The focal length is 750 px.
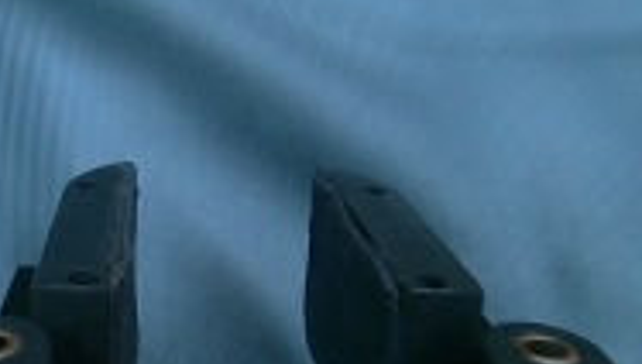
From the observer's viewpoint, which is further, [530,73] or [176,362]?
[530,73]

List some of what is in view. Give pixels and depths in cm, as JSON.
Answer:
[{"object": "cloth", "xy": [176, 36], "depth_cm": 14.2}]

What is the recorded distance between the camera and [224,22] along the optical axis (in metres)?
0.145

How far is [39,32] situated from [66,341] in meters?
0.089

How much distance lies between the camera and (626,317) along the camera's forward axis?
13.1cm

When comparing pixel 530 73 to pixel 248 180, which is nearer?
pixel 248 180

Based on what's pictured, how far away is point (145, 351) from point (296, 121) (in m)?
0.046

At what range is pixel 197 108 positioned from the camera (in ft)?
0.437

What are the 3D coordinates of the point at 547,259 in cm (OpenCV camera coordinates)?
(3.7, 1.3, 13.5)

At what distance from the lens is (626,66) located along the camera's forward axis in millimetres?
157

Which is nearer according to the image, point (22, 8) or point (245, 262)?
point (245, 262)

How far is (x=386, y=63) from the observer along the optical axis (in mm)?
139

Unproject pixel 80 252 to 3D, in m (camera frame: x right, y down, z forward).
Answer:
(-0.025, 0.007, 0.076)

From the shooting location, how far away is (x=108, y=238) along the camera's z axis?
0.079 meters

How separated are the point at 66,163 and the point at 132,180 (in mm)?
26

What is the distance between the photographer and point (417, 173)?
0.410ft

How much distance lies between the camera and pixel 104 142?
4.89 inches

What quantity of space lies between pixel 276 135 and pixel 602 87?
66 millimetres
